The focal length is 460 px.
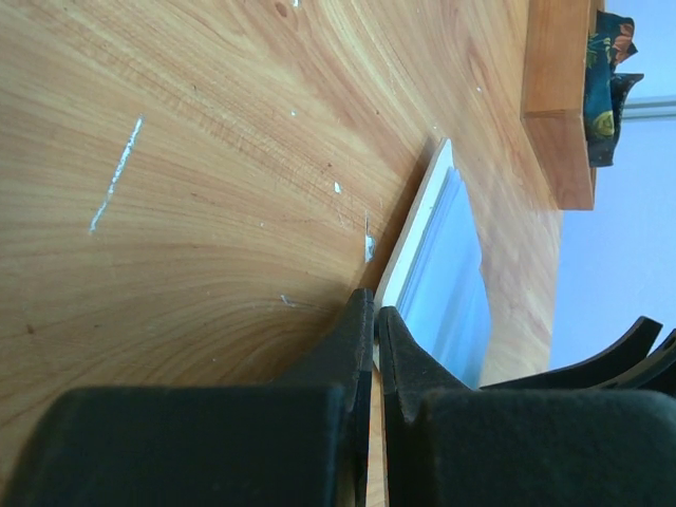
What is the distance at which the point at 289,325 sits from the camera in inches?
5.00

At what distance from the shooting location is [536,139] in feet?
1.360

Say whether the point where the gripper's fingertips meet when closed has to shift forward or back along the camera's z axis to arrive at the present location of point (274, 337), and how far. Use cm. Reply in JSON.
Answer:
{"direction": "back", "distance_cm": 2.7}

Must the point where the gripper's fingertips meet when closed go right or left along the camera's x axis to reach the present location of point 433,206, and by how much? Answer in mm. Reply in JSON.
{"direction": "right", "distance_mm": 26}

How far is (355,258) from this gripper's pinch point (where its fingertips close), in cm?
2.1

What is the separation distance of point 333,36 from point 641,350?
0.242 m

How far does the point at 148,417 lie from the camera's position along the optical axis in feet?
0.113

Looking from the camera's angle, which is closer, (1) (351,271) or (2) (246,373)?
(2) (246,373)

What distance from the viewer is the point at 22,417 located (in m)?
0.073

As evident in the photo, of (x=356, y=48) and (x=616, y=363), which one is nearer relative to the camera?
(x=356, y=48)

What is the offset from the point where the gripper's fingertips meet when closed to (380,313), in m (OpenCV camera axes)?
(-0.001, -0.002, -0.013)

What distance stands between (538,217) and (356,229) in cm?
40.3

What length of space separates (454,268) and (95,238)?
0.171m

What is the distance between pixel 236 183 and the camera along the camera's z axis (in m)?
0.107

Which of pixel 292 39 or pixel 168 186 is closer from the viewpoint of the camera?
pixel 168 186

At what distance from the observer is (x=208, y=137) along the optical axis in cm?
10.0

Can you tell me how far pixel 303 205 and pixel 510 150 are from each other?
27.3 cm

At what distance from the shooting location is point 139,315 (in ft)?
0.291

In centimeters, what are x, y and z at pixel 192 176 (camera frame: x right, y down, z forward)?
(-2.9, -1.6, 9.7)

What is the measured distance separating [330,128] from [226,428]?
4.55 inches

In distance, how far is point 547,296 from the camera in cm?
60.7

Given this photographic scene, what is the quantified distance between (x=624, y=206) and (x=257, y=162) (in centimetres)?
82.2

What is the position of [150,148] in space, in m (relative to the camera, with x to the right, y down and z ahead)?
(-0.035, -0.020, 0.088)

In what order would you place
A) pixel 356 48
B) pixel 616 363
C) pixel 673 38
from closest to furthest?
pixel 356 48 < pixel 616 363 < pixel 673 38

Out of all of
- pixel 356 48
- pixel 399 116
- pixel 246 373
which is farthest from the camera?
pixel 399 116

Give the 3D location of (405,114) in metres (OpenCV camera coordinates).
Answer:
(0.027, -0.056, 0.182)

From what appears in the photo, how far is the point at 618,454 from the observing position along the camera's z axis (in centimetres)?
3.0
